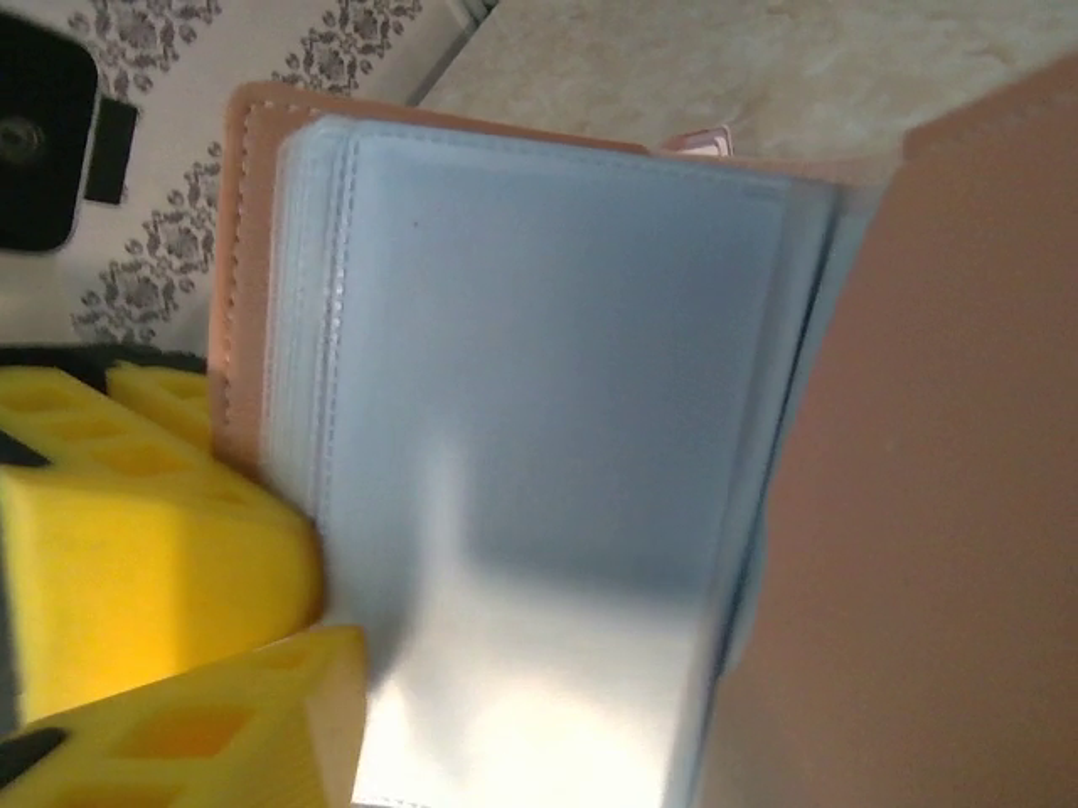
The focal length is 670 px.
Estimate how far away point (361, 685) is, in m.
0.081
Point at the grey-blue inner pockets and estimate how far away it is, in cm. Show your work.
Position in the image: (539, 419)
Opposite edges: (263, 448), (761, 511)
Span in pixels = √((761 − 263)² + (511 − 448)²) = 502 px
Actual span ≈ 6.6 cm
Distance from the camera = focal length × actual span ÷ span in pixels = 670 × 6.6 ÷ 502 = 8.8 cm
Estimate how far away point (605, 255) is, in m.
0.076
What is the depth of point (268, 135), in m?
0.082
